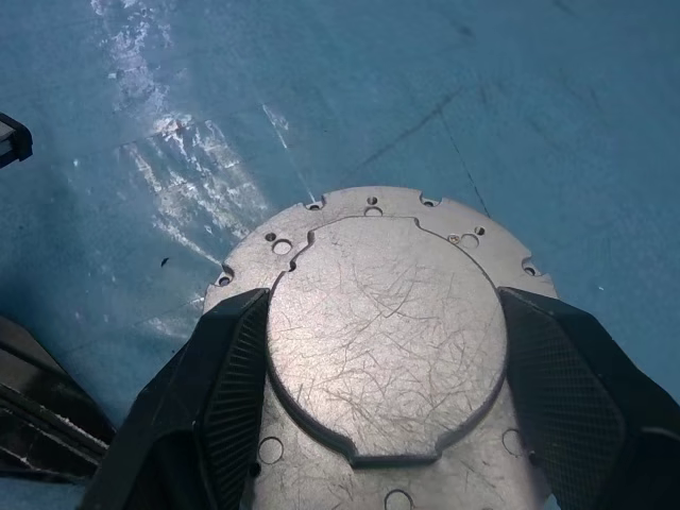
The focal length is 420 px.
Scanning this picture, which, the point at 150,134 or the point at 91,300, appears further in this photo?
the point at 150,134

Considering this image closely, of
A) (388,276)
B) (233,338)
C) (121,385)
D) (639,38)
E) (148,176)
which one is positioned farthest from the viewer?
(639,38)

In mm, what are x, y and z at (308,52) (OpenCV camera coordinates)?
(-12, -90, 184)

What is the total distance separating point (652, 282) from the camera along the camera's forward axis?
0.159 metres

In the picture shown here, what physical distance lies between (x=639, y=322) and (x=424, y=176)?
0.095 m

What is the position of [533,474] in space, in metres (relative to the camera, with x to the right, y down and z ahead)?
(0.040, 0.044, 0.084)

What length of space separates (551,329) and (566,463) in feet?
0.076

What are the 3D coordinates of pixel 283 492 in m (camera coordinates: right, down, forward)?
(-0.010, 0.046, 0.081)

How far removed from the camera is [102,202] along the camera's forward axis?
0.147 metres

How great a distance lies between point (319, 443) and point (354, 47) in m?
0.169

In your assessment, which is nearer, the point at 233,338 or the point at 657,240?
the point at 233,338

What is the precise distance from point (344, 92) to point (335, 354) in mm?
126

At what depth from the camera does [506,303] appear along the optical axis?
0.099 m

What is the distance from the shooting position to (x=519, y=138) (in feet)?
0.589

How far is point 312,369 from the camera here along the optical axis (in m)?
0.090

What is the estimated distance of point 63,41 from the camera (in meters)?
0.171

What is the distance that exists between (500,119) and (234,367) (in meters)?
0.161

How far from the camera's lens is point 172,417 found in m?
0.061

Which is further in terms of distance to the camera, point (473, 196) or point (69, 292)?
point (473, 196)

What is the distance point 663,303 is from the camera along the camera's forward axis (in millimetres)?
156

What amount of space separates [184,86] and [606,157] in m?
0.181

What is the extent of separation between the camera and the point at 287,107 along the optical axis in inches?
6.78

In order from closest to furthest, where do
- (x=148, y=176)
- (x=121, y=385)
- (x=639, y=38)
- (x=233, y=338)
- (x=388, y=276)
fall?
1. (x=233, y=338)
2. (x=388, y=276)
3. (x=121, y=385)
4. (x=148, y=176)
5. (x=639, y=38)
